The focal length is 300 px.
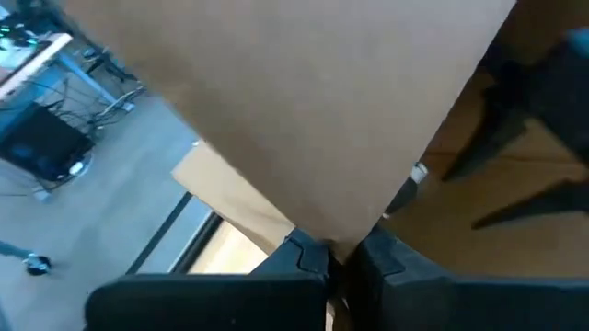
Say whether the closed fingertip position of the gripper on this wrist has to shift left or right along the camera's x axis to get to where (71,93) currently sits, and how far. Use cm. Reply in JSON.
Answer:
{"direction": "left", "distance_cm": 44.1}

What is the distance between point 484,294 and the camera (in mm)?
35

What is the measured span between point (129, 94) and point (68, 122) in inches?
4.84

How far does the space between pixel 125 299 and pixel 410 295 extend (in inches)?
1.46

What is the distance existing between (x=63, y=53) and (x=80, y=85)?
2.31 inches

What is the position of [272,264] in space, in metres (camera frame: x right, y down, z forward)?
(-0.005, 0.021, 0.064)

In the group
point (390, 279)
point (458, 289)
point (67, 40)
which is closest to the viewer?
point (458, 289)

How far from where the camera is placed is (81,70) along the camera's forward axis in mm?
566

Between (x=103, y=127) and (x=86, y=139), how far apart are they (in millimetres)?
42

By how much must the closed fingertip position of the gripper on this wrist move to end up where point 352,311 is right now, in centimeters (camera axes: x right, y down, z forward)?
(0.3, 1.5, -4.0)

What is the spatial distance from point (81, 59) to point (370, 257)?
0.712 metres

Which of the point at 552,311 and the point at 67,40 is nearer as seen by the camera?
the point at 552,311

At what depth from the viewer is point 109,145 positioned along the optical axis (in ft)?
1.981

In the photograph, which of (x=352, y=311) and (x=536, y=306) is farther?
(x=352, y=311)

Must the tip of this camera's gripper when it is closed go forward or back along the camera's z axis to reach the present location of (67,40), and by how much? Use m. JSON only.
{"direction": "forward", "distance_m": 0.419}

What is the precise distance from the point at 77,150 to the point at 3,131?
0.337ft

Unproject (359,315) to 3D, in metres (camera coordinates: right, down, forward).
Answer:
(0.014, 0.033, 0.065)

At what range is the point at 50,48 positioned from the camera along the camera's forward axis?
0.506 m

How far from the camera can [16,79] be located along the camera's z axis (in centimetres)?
48.1

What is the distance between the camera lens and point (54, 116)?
53.2 cm

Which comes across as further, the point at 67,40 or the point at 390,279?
the point at 67,40

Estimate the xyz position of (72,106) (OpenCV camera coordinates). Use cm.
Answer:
(-43.0, -11.7, 56.3)

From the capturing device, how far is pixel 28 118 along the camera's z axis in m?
0.502

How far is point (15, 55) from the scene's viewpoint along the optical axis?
0.493 m

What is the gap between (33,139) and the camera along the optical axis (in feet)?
1.653

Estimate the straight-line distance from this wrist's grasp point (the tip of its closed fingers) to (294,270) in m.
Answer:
0.050

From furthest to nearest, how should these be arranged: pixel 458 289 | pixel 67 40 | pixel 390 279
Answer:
pixel 67 40 → pixel 390 279 → pixel 458 289
